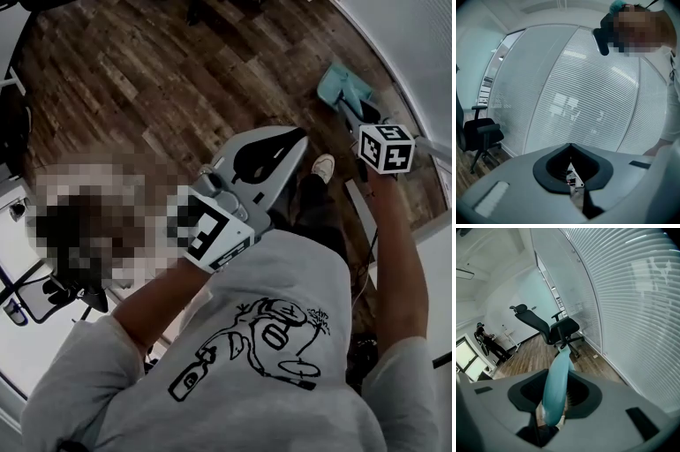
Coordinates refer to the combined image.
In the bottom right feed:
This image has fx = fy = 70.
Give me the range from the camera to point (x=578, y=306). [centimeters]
about 91.3 centimeters
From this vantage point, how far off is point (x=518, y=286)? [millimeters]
about 1477 millimeters
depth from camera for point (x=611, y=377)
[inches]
about 25.0 inches
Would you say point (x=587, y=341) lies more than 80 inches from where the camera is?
no
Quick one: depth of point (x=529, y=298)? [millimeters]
about 1788 millimeters
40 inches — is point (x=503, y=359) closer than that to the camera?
no
